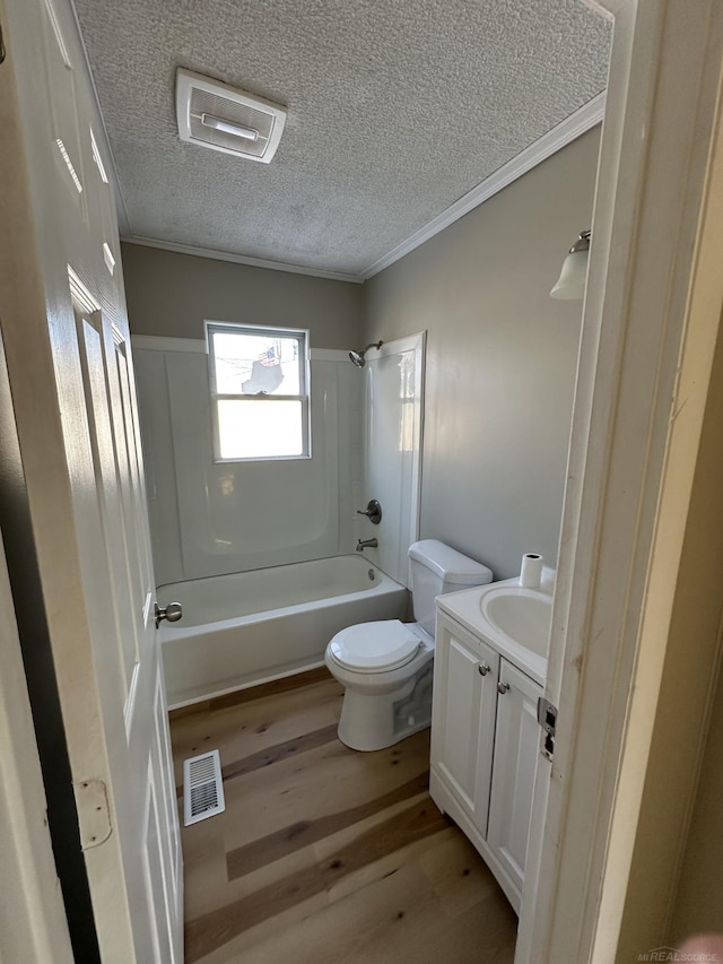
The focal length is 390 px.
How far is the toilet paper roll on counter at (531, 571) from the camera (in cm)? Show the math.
Opposite edges: (533, 553), (529, 589)
Physical span ≈ 13.4 cm
Span in the image = √((533 - 529)² + (589 - 553)²) = 36 px
Depth = focal length × physical span / span in the image = 390 × 13.4 / 36 = 145.2 cm
